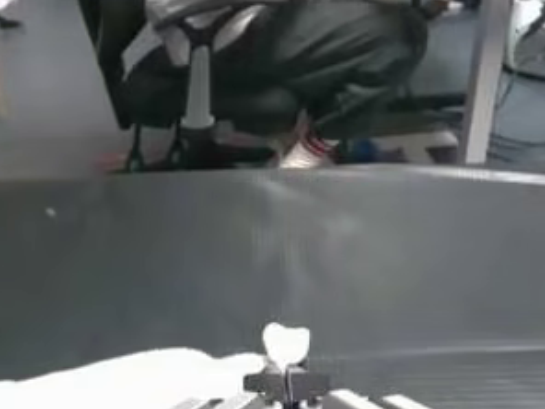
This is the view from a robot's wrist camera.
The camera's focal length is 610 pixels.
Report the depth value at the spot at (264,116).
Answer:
1390 mm
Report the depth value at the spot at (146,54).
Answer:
1454 mm
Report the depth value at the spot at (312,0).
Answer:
1344 mm
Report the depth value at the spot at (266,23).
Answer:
1329 mm
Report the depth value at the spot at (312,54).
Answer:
1365 mm
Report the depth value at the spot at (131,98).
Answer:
1479 mm
